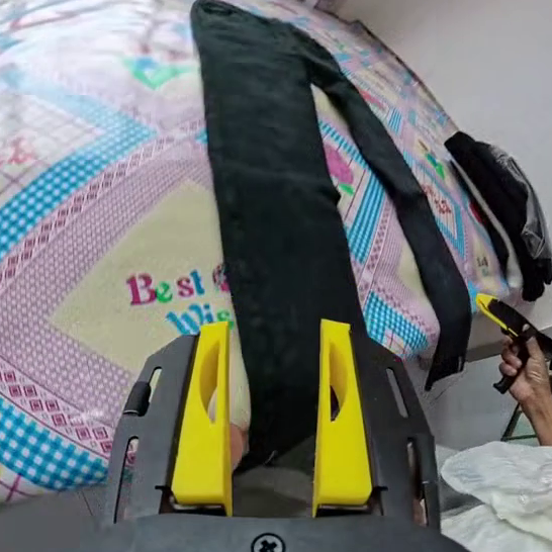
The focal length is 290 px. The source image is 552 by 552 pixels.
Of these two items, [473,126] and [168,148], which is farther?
[473,126]

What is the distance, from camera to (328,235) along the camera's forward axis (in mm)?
355

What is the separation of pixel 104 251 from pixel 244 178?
174 mm

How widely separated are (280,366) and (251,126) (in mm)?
322

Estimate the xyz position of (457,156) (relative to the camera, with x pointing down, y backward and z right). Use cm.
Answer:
(-46.2, -88.6, 64.4)

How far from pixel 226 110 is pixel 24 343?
1.213 feet

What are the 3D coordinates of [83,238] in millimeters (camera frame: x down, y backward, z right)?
(-39, -215, -163)

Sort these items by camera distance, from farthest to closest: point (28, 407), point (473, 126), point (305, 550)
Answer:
point (473, 126)
point (28, 407)
point (305, 550)

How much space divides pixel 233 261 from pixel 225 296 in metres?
0.037

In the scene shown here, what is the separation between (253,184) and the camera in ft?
1.074

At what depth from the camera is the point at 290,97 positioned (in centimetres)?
47.2

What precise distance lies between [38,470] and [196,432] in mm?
185

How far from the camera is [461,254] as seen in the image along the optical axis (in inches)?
25.00

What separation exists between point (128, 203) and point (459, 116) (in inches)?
71.57

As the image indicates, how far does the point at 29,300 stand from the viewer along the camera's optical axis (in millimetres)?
174

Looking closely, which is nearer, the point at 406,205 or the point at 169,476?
the point at 169,476

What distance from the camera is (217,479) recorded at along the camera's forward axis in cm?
5.8

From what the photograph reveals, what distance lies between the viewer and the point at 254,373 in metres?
0.239

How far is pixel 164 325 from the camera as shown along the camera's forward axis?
0.738 ft

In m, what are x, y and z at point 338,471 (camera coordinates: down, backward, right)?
(0.049, -0.060, 0.016)

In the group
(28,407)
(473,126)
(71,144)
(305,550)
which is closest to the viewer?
(305,550)

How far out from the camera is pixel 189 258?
0.851ft

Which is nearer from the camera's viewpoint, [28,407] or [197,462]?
[197,462]
